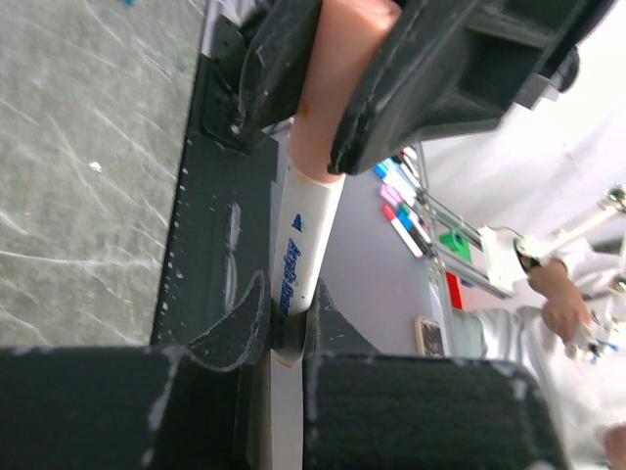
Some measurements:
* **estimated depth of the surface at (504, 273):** 90.6 centimetres
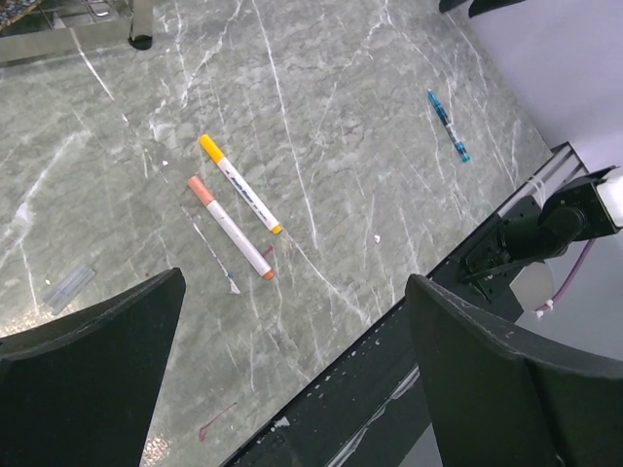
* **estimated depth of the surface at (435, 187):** 51.4 centimetres
